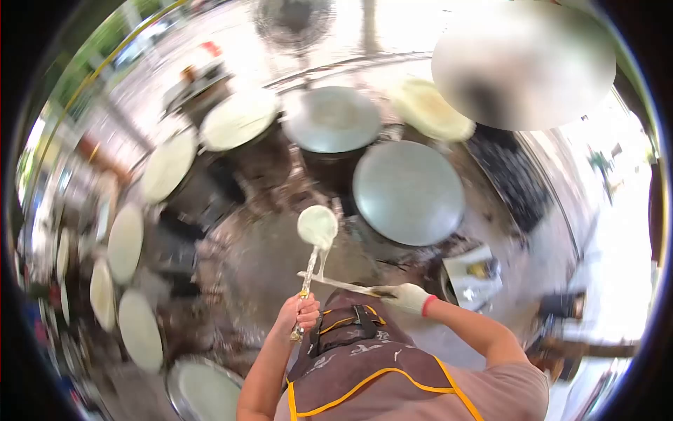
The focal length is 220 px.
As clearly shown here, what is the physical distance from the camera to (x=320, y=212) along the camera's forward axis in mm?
571

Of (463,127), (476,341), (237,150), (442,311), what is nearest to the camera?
(476,341)

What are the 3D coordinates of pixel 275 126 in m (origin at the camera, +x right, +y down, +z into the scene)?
(-0.281, -0.389, 0.875)

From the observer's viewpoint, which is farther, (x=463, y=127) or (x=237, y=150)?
(x=237, y=150)

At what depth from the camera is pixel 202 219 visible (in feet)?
3.531

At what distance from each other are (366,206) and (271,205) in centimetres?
104.4

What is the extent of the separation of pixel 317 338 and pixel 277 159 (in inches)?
34.39

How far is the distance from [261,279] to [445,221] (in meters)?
1.238

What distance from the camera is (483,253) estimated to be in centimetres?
93.5

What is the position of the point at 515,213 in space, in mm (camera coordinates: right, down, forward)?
(1505, -5, 1376)

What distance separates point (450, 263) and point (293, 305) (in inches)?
33.71

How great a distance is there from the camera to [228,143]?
2.638ft

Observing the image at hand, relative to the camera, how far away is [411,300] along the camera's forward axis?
46.6cm

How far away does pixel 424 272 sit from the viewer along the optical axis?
1.042m

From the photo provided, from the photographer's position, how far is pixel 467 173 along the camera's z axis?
1689 millimetres

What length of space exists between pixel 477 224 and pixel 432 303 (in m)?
1.672

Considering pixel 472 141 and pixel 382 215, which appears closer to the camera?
pixel 382 215

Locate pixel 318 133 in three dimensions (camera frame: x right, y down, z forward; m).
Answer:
(-0.075, -0.305, 0.783)

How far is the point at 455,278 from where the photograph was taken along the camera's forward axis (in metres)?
0.927

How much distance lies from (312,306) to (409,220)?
1.413 ft

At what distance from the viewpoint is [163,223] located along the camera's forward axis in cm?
92.1

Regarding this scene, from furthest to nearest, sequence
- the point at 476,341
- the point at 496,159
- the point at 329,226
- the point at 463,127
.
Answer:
the point at 496,159, the point at 463,127, the point at 329,226, the point at 476,341

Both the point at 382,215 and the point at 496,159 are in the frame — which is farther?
the point at 496,159
